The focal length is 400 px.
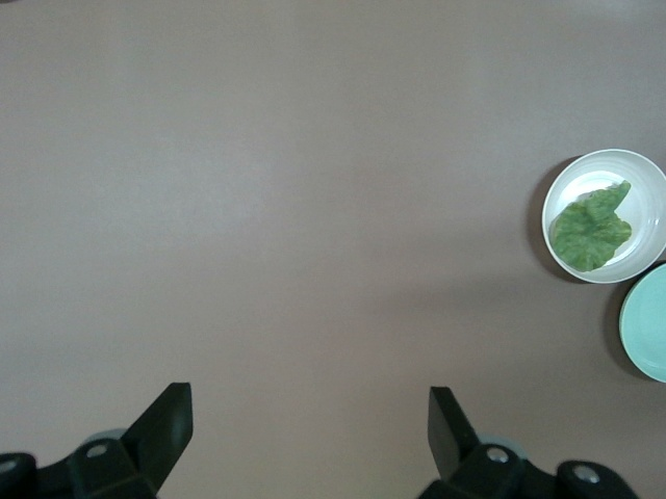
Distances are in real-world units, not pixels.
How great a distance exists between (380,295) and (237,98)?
364 mm

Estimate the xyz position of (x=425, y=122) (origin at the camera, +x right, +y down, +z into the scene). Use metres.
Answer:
(0.132, -0.196, 0.598)

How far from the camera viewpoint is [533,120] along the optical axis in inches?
23.59

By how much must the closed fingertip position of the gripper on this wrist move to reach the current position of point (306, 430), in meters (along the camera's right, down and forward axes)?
(-0.038, 0.223, 0.482)

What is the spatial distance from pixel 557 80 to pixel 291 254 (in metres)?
0.473

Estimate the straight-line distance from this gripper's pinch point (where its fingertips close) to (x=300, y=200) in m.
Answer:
0.468

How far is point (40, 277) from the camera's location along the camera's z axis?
615 millimetres

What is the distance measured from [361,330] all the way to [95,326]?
1.363 ft

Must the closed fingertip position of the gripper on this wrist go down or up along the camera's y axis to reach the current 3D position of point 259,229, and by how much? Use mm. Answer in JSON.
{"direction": "up", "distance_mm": 100}

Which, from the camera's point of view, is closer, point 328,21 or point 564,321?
point 328,21

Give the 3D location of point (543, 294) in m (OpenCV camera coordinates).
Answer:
(0.325, 0.064, 0.628)

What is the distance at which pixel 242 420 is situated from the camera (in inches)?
25.32

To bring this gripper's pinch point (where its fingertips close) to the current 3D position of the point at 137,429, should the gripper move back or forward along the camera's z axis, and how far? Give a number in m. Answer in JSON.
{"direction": "back", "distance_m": 0.047}

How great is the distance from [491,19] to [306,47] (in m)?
0.273

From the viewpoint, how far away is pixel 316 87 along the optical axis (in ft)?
1.937

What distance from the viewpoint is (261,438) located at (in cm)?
64.7

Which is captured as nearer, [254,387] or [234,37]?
[234,37]

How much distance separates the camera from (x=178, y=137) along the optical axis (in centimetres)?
59.5

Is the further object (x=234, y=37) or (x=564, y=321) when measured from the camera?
(x=564, y=321)

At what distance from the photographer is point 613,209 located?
1.979 ft

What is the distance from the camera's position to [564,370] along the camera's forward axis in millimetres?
642

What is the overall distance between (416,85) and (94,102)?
47.6cm

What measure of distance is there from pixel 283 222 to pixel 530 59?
43.8 cm

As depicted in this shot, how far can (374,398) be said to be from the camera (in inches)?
25.28

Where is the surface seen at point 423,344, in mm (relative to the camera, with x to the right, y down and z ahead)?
(136, 143, 634)
